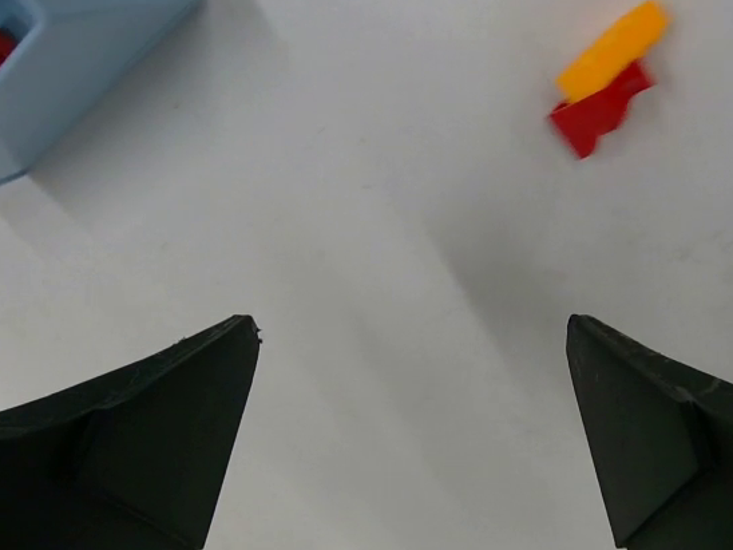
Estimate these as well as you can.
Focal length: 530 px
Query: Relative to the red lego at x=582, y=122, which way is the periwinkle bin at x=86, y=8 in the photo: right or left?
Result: Left.
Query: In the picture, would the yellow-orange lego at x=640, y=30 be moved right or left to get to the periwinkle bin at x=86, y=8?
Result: Left.
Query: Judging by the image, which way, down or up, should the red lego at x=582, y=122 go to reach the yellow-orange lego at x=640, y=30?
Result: Up.
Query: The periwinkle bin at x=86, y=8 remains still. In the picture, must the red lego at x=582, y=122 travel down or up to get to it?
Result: Up.
